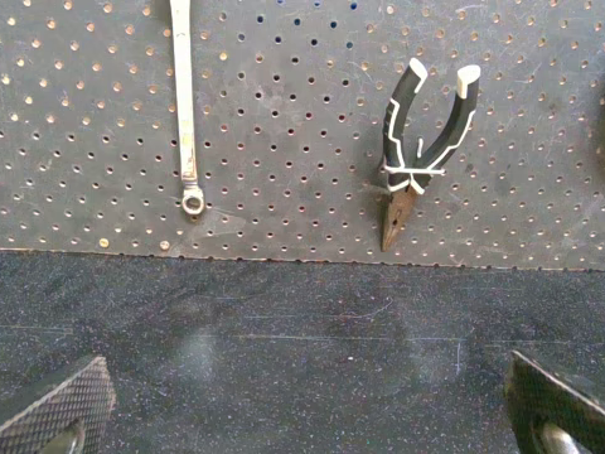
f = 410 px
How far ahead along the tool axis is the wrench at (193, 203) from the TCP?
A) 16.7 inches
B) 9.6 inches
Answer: B
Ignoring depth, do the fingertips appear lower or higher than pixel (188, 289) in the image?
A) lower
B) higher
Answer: A
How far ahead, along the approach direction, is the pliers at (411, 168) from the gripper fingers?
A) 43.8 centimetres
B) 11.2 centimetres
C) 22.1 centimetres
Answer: C
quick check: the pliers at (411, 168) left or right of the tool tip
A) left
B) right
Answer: B
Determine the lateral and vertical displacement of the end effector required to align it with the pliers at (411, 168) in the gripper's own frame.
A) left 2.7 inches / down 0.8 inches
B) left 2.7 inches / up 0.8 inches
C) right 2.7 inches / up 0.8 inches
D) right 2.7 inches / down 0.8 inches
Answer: D
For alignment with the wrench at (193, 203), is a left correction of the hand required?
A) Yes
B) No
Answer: A
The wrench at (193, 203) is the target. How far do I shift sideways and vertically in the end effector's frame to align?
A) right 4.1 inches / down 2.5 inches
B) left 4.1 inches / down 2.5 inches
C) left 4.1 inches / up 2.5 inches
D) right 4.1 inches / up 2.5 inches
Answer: B
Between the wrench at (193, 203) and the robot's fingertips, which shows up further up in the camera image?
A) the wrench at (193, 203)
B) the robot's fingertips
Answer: A
